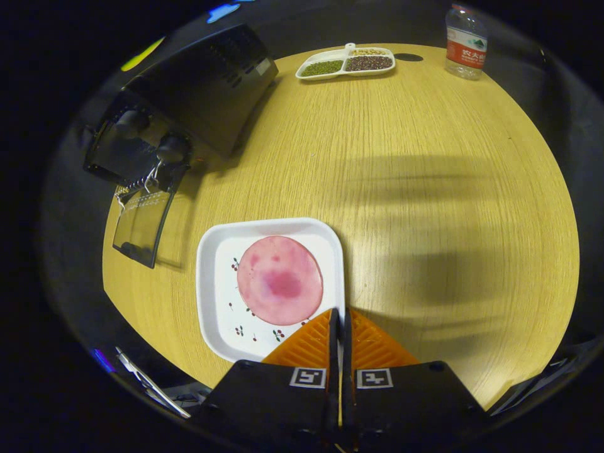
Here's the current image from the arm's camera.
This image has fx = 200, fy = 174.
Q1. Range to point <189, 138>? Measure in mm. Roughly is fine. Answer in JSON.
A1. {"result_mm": 172}

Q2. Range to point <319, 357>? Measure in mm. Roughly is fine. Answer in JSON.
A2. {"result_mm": 80}

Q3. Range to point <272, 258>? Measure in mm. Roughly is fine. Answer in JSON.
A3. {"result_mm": 167}

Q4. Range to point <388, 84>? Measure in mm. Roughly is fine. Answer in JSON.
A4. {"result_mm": 189}

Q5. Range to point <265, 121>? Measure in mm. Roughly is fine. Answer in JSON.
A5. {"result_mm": 245}

